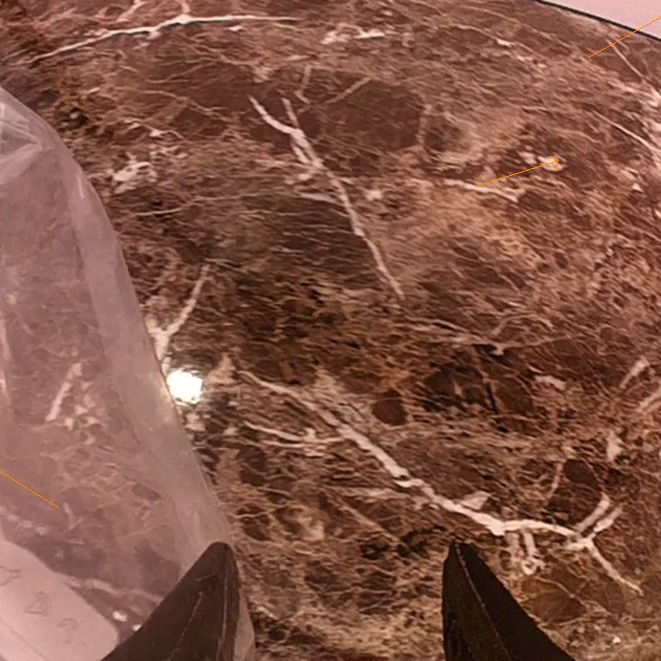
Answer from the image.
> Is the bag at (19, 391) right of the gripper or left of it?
left
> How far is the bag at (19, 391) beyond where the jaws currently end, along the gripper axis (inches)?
roughly 5.2 in
